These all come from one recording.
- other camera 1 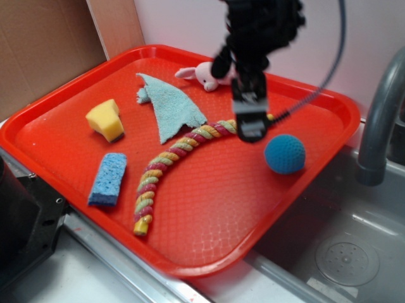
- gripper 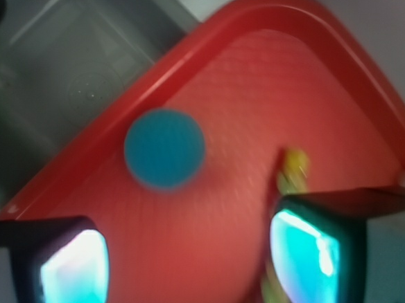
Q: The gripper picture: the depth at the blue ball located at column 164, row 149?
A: Approx. 107 millimetres
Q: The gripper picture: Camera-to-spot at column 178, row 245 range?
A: Approx. 134 millimetres
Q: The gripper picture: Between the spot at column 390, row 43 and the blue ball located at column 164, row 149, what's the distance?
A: Approx. 178 millimetres
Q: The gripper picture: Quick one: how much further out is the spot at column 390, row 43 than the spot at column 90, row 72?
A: Approx. 20 millimetres
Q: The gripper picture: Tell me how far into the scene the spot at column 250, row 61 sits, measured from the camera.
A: Approx. 142 millimetres
